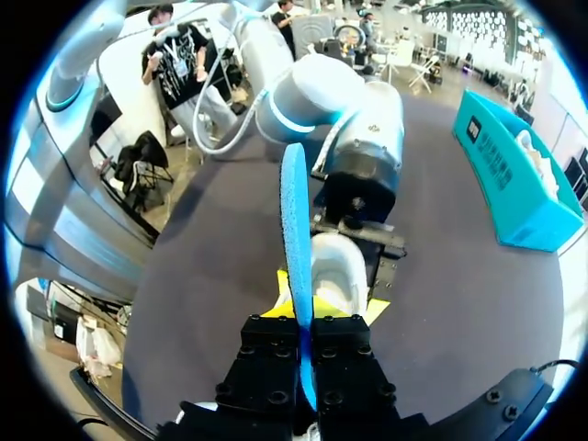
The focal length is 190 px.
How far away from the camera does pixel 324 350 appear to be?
6.9 centimetres

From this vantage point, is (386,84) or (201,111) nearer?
(386,84)

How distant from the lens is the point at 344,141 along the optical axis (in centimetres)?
22.7

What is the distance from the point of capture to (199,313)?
0.225m

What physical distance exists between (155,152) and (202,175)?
60.74 inches

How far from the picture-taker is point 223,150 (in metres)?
0.360

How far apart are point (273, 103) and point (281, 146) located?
0.447ft

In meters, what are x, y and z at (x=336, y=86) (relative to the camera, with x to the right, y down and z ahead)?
(0.041, -0.194, 0.217)

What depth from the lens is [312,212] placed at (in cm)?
29.1

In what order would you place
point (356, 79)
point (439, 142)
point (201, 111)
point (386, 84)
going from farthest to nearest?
point (201, 111), point (439, 142), point (386, 84), point (356, 79)

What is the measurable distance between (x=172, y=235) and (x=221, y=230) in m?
0.118

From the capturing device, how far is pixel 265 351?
2.73 inches

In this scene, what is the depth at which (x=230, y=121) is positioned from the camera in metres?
1.352

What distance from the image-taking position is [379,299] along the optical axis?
0.573ft

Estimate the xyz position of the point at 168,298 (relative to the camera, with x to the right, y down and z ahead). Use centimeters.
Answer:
(-22.4, 11.7, 23.9)

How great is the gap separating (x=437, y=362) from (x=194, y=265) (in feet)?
1.234

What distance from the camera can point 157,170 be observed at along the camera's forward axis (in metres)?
1.623

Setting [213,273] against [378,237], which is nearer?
[378,237]

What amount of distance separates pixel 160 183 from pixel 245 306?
2215mm

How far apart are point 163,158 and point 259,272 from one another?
72.83 inches

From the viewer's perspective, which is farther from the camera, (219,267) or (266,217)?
(266,217)

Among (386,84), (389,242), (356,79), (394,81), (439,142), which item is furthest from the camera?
(394,81)

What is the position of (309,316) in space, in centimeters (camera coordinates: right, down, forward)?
(0.1, 4.4, 8.7)
